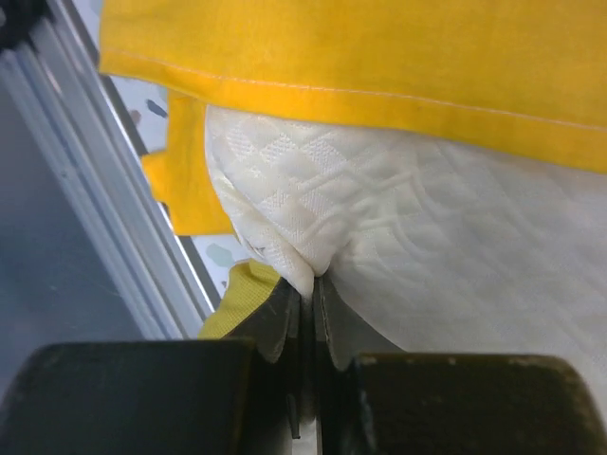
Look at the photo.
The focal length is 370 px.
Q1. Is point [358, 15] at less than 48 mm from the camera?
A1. no

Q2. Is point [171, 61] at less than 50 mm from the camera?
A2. no

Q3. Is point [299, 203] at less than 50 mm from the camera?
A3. no

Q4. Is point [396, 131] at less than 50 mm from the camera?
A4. no

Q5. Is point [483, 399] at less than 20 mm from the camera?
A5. no

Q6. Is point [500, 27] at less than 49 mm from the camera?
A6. no

